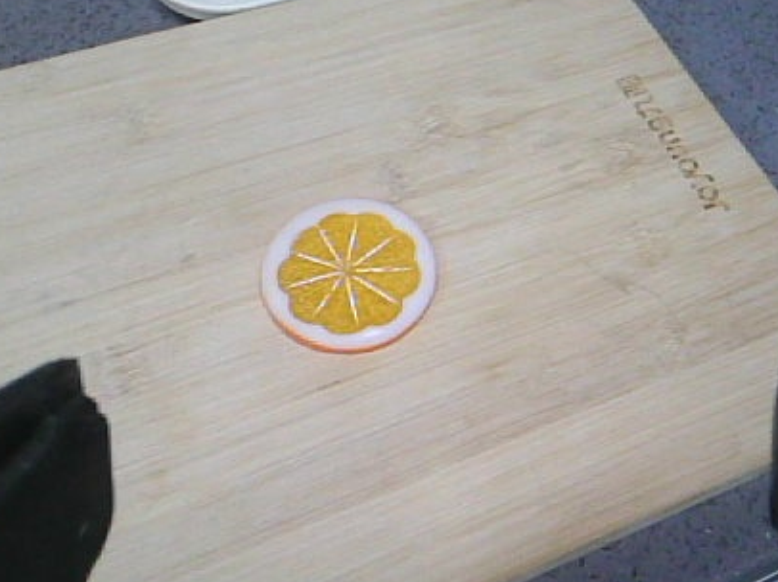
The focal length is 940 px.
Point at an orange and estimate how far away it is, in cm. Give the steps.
Pixel: (347, 270)
Edge pixels: (263, 275), (434, 275)
Span in pixels = 434 - 263 = 171 px
Actual span: about 5.5 cm
Depth = focal length * actual span / span in pixels = 940 * 5.5 / 171 = 30.2 cm
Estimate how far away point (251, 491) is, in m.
0.269
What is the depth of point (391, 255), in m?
0.314
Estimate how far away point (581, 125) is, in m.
0.355
